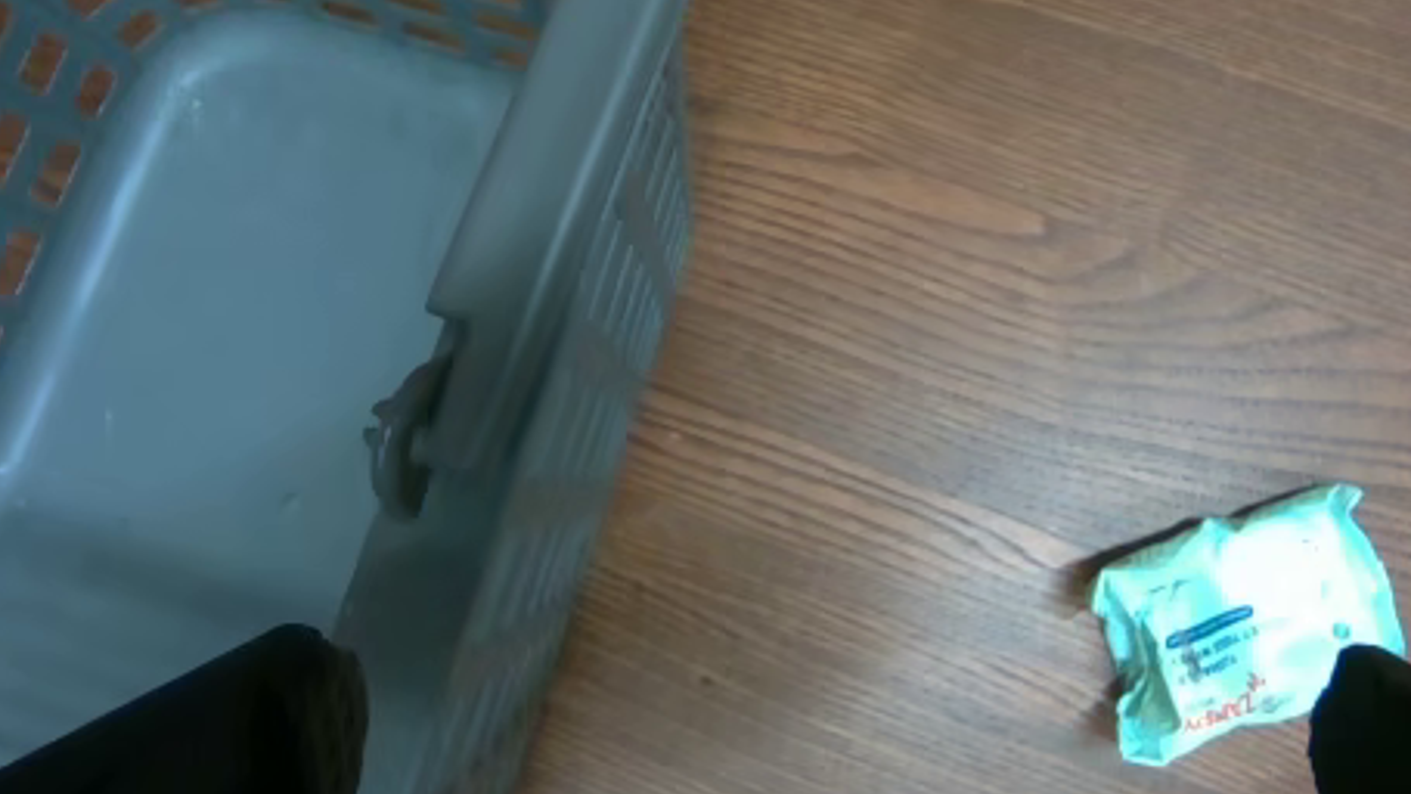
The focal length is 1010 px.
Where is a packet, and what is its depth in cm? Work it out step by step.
Pixel: (1235, 606)
Endpoints: (1118, 663), (1387, 576)
Size in the image = √((1387 − 1118)² + (663 − 576)²) = 283 px
Physical size ≈ 10.5 cm
Distance = focal length × physical size ÷ size in the image = 1010 × 10.5 ÷ 283 = 37.5 cm
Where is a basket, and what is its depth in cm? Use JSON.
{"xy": [262, 162], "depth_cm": 39.8}
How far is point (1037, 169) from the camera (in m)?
0.421
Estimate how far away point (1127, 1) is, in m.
0.434
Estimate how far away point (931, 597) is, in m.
0.391
